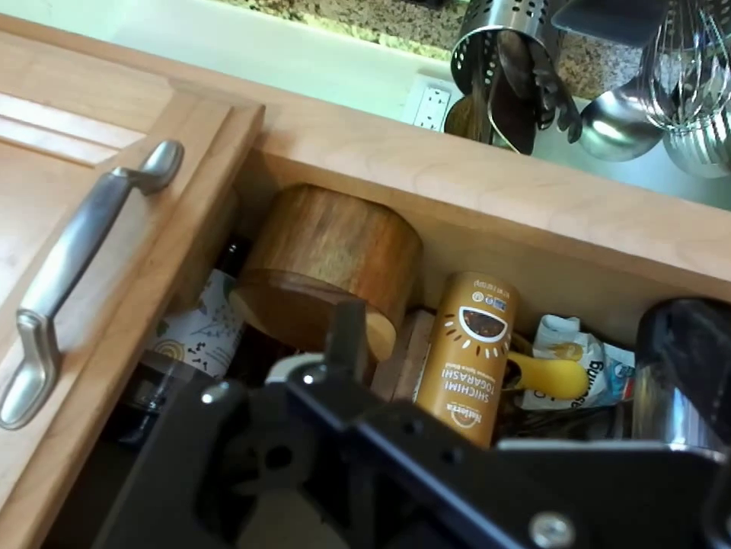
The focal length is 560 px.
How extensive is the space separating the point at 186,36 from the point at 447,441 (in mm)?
788

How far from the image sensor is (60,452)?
0.20 meters

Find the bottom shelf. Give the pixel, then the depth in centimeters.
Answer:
(572, 268), 29.7 centimeters

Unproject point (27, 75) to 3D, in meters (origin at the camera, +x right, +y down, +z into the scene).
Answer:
(-0.158, -0.094, 0.279)

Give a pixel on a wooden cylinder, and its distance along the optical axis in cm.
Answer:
[324, 263], 28.0 cm

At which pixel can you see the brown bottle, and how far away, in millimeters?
(468,357), 310 millimeters

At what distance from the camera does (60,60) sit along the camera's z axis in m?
0.28

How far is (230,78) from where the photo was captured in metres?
0.31

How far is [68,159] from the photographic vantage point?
267 mm

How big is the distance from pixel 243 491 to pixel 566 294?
259 millimetres

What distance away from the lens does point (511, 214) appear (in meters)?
0.27

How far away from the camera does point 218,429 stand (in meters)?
0.10

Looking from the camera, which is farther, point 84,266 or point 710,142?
point 710,142

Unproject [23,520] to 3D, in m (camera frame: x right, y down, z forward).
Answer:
(-0.111, 0.081, 0.194)

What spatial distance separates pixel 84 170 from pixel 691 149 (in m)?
0.53

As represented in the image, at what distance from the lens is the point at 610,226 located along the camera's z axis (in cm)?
26.7

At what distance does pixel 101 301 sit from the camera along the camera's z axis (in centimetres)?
22.5

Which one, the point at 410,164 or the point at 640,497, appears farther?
the point at 410,164

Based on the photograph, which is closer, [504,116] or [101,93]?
[101,93]

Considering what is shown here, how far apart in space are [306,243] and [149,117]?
9.2 centimetres
